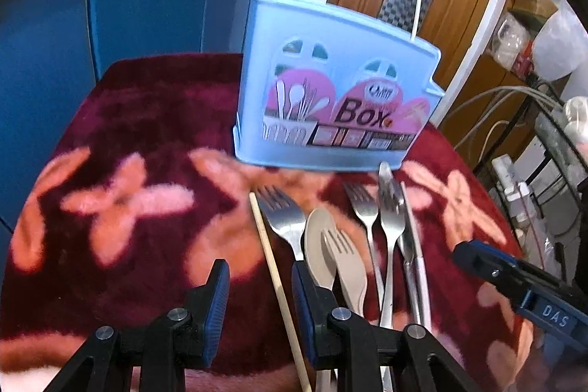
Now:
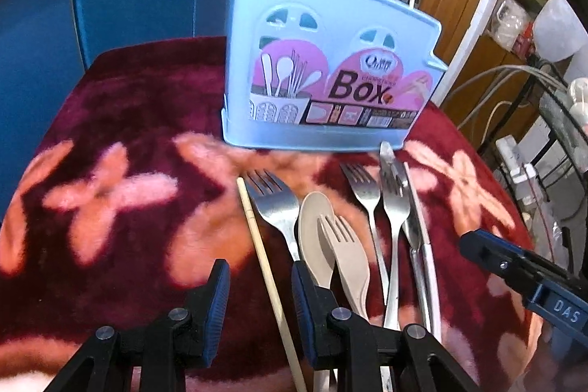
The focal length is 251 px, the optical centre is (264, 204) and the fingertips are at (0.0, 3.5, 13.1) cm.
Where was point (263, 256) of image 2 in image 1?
[272, 264]
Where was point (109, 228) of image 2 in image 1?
[129, 233]
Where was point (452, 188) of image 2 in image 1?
[446, 206]
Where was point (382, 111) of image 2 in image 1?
[382, 134]
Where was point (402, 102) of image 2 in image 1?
[401, 126]
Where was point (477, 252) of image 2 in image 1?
[470, 262]
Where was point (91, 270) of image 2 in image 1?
[111, 272]
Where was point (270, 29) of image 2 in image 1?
[286, 58]
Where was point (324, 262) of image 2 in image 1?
[326, 270]
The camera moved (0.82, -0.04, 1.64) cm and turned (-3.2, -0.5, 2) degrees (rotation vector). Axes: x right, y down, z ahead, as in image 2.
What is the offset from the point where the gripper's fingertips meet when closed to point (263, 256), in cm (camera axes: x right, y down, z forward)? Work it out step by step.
Same point in image 1: (272, 264)
Lens distortion: small
Corrected for the turn = (272, 264) rotated by (3.2, 0.5, -2) degrees = (276, 249)
Parallax in x = 276 − 263 = 13 px
Pixels from centre = 276 − 264 = 12 px
Depth = (focal length × move right − pixels from centre × move ahead) / parallax = (251 × 0.82 − 12 × 1.64) / 13 = (205.82 − 19.68) / 13 = 186.14 / 13 = 14.3 cm
Right of the camera = (x − centre x) × depth / focal length = (263 − 264) × 14.3 / 251 = -0.1 cm
Down from the camera = (y − centre y) × depth / focal length = (256 − 204) × 14.3 / 251 = 3.0 cm
Offset = (right, down, depth) − fingertips = (-0.1, 3.0, 14.3) − (0.0, 3.5, 13.1) = (-0.1, -0.5, 1.2) cm
Is that point where the fingertips would close? maybe
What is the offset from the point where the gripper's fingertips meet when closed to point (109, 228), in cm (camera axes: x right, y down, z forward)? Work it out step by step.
Same point in image 1: (129, 233)
Lens distortion: too large to triangulate
Depth ≈ 13.2 cm
Right of the camera ≈ -9.5 cm
Down from the camera ≈ 1.5 cm
Offset = (right, down, depth) − fingertips = (-9.5, 1.5, 13.2) − (0.0, 3.5, 13.1) = (-9.5, -2.0, 0.1) cm
Is that point where the fingertips would close? no
